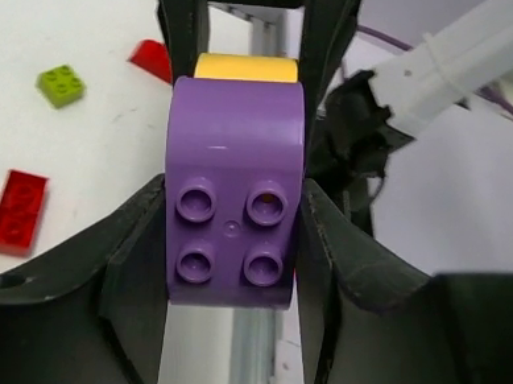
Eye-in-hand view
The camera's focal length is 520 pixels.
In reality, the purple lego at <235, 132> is 3 centimetres wide.
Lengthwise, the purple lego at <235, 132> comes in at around 6 centimetres.
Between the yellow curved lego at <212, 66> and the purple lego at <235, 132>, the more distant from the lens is the yellow curved lego.
